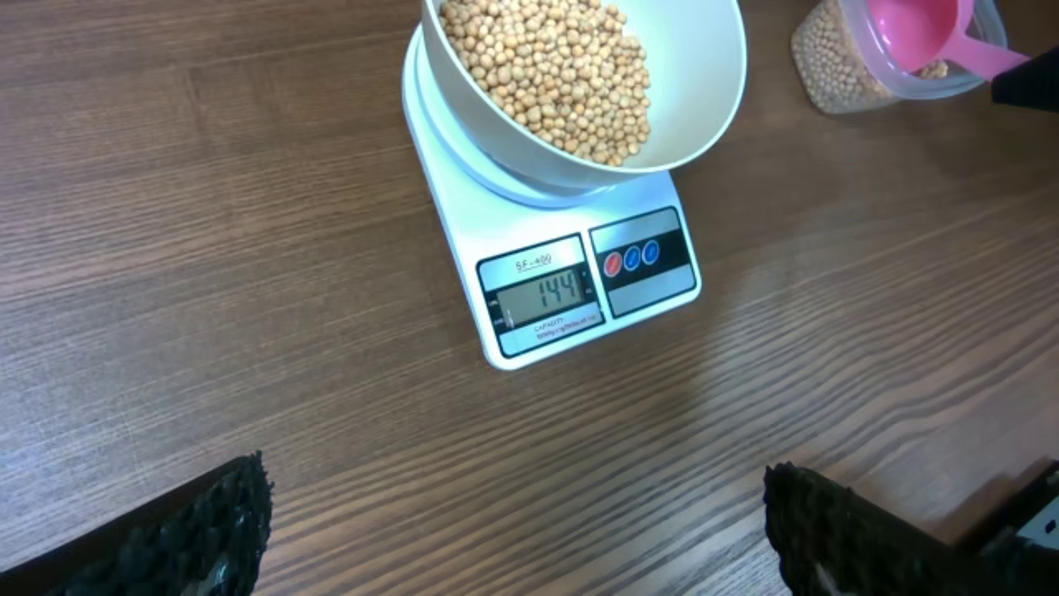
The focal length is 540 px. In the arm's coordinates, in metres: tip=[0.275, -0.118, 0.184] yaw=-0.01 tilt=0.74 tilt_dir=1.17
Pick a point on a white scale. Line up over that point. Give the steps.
White scale: pixel (579, 270)
Spot straight below the gripper: (404, 440)
Offset right in the picture ≈ 0.092 m
Offset up in the picture ≈ 0.095 m
Picture right, in the arm's axes = (cos(yaw), sin(yaw)) = (cos(-0.01), sin(-0.01)) = (1.000, -0.010)
Picture up, in the arm's axes = (-sin(yaw), cos(yaw)) = (0.010, 1.000)
Move = offset right × picture right + offset up × picture up = 0.092 × (1.000, -0.010) + 0.095 × (0.010, 1.000) = (0.093, 0.094) m
Goal = tip + move = (0.275, -0.118) + (0.093, 0.094) = (0.368, -0.024) m
Length of the move = √(0.093² + 0.094²) = 0.132 m
Lined up before moving (within 0.02 m)? 0.132 ≥ 0.02, so no
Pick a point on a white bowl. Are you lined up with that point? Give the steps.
White bowl: pixel (689, 30)
Spot straight below the gripper: (404, 440)
Offset right in the picture ≈ 0.134 m
Offset up in the picture ≈ 0.223 m
Picture right, in the arm's axes = (cos(yaw), sin(yaw)) = (cos(-0.01), sin(-0.01)) = (1.000, -0.010)
Picture up, in the arm's axes = (-sin(yaw), cos(yaw)) = (0.010, 1.000)
Move = offset right × picture right + offset up × picture up = 0.134 × (1.000, -0.010) + 0.223 × (0.010, 1.000) = (0.136, 0.222) m
Goal = tip + move = (0.275, -0.118) + (0.136, 0.222) = (0.411, 0.104) m
Length of the move = √(0.136² + 0.222²) = 0.260 m
Lined up (within 0.02 m)? 0.260 ≥ 0.02, so no
